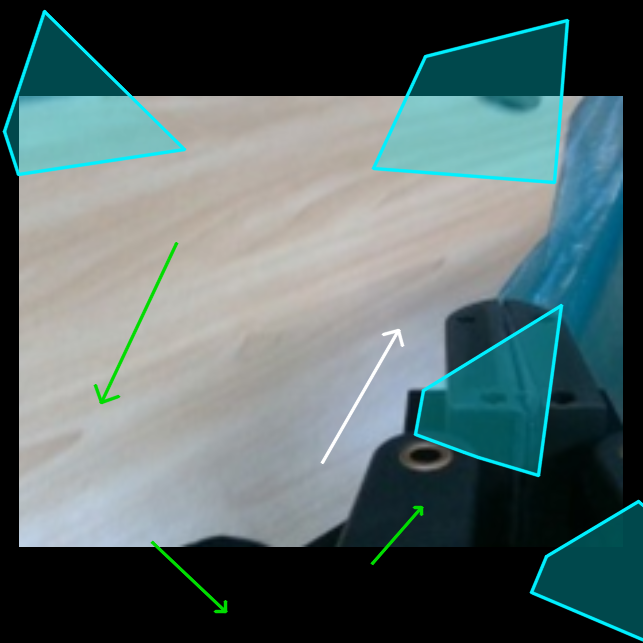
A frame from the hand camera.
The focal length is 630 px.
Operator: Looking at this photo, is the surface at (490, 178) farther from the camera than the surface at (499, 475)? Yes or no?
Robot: yes
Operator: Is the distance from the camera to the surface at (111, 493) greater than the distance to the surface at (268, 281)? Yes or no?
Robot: no
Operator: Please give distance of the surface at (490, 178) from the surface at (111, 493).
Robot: 25 cm
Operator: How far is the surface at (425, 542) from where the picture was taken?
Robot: 6 cm
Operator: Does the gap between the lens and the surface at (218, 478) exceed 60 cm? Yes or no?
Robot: no
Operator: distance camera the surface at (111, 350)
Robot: 27 cm
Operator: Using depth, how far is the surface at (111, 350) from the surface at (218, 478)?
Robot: 7 cm
